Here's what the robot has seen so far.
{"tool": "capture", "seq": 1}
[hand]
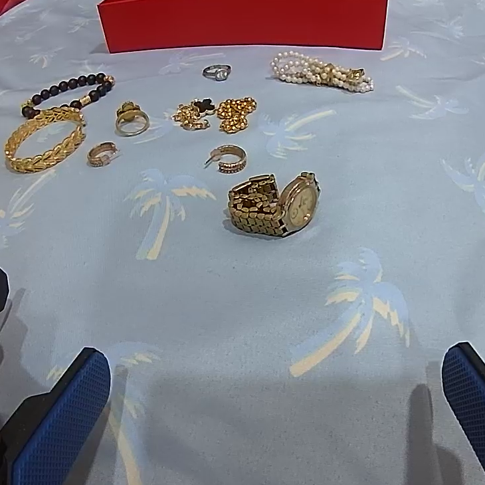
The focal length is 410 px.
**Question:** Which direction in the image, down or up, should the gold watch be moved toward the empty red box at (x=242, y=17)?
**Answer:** up

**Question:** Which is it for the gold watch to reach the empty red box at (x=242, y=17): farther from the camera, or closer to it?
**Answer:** farther

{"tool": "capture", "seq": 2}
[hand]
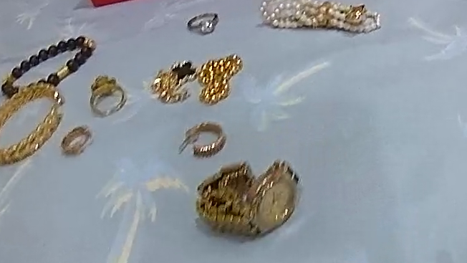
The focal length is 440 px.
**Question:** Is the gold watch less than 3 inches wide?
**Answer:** yes

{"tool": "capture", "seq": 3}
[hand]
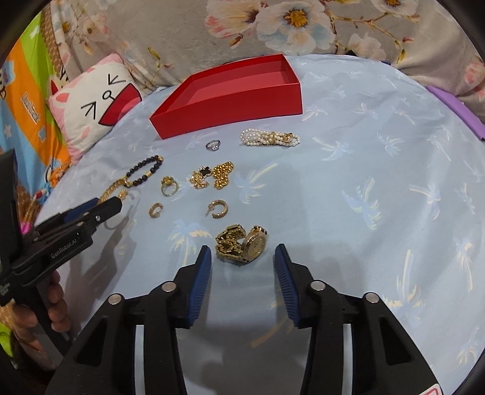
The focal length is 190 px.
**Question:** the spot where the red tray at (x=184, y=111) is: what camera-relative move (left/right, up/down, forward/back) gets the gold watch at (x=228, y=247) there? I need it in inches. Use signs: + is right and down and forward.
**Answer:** (-3.1, -6.7, +4.5)

